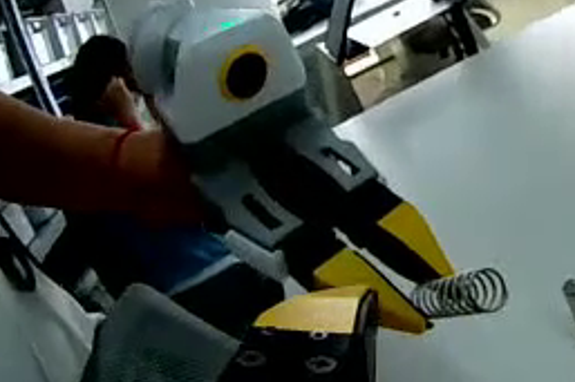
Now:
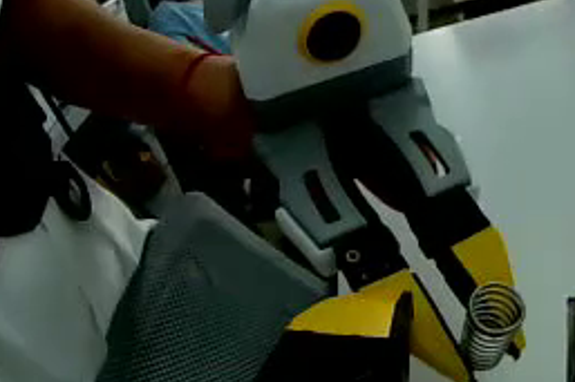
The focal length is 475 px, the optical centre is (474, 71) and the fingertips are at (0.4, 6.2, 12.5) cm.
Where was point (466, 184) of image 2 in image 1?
[376, 177]
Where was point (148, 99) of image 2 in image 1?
[83, 184]
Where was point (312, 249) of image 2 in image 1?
[263, 254]
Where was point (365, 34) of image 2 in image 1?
[272, 70]
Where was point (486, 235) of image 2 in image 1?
[403, 209]
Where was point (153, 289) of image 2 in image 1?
[109, 376]
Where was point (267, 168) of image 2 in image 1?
[208, 199]
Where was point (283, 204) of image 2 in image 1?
[231, 226]
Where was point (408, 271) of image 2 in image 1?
[350, 250]
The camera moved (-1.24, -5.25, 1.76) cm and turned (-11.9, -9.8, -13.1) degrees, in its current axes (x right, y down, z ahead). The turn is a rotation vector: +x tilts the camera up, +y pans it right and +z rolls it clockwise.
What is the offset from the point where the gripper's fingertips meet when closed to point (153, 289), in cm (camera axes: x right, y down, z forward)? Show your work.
Same point in image 1: (109, 376)
Lens distortion: too large to triangulate
Depth by eye ≈ 23.4 cm
Right of the camera ≈ -21.0 cm
Down from the camera ≈ 14.3 cm
Offset = (right, down, depth) − fingertips = (-21.0, 14.3, 23.4) − (0.4, 6.2, 12.5) = (-21.4, 8.1, 10.9) cm
Would the fingertips close on that exact spot? no
